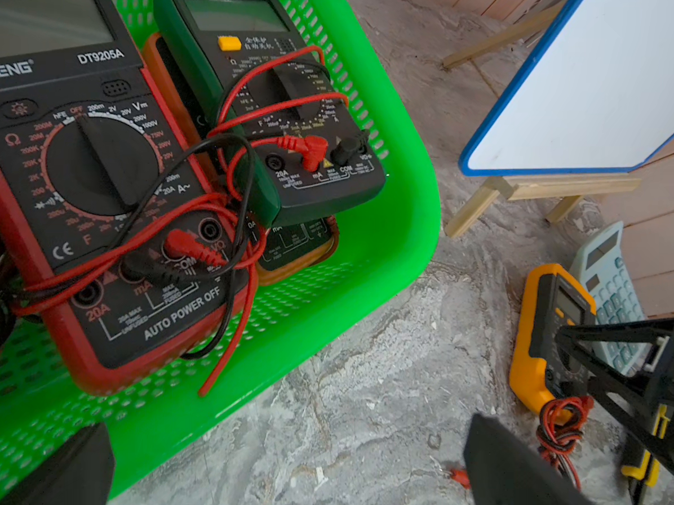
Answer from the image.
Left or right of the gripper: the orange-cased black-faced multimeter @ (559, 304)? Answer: right
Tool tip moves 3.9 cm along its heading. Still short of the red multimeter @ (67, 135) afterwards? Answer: yes
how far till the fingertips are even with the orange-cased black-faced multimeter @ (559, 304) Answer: about 23 cm
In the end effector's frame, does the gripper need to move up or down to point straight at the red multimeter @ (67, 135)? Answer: up
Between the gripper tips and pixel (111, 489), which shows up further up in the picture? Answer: the gripper tips
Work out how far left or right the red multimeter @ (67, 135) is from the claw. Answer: left: 9 cm
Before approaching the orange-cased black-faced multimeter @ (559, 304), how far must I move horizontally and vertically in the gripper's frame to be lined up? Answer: right: 26 cm, down: 14 cm
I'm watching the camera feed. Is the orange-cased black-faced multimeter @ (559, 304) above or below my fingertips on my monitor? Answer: above
